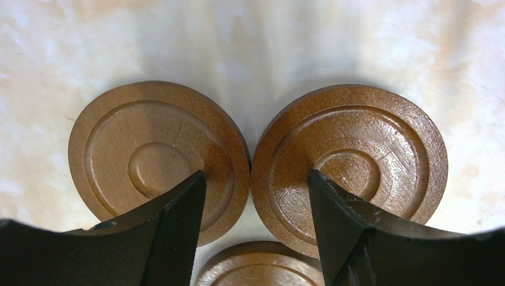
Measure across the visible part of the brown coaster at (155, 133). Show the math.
Real size ≈ 10.8 cm
Opposite edges: (71, 135), (249, 180)
Size in pixels = √((249 − 71)² + (180 − 135)²) = 184 px
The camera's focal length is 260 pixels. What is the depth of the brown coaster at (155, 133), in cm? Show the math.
Depth = focal length × real size / size in pixels = 260 × 10.8 / 184 = 15.3 cm
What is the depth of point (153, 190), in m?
0.16
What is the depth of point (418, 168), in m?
0.14
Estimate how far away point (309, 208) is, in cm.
15.3
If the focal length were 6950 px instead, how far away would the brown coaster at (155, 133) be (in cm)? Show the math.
Depth = focal length × real size / size in pixels = 6950 × 10.8 / 184 = 407.9 cm
